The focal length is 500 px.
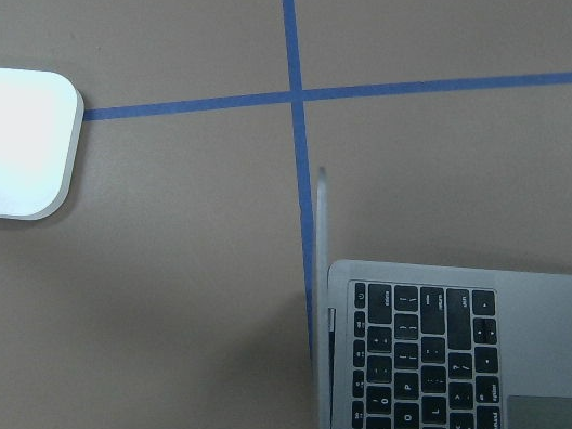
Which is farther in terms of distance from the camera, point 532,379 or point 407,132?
point 407,132

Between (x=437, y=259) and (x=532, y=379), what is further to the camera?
(x=437, y=259)

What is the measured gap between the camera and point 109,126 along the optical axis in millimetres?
413

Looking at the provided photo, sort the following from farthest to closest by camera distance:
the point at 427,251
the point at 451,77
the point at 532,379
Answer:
the point at 451,77, the point at 427,251, the point at 532,379

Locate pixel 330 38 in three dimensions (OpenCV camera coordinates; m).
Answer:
(0.038, -0.149, 0.425)

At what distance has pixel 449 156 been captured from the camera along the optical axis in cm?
40.4

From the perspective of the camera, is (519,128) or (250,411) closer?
(250,411)

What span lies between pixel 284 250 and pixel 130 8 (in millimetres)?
251

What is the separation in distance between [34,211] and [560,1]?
47.1cm

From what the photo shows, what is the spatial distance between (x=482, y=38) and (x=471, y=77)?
38 mm

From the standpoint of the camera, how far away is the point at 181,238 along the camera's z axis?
0.400 m

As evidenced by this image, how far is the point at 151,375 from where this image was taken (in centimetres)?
37.4

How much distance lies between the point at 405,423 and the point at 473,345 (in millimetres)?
71

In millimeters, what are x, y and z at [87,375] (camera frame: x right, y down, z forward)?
(-147, 119, 372)

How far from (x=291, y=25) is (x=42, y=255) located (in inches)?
10.90

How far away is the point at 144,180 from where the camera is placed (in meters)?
0.407

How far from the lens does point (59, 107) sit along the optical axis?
1.328 feet

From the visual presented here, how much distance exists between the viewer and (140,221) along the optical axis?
15.87 inches

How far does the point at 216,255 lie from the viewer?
39.4 centimetres

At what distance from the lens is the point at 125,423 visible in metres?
0.364

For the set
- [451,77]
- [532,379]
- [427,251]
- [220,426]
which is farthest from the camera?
[451,77]

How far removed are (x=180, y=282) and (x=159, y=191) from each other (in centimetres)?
7.6

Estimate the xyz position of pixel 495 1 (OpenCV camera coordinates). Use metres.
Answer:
(0.181, -0.184, 0.434)
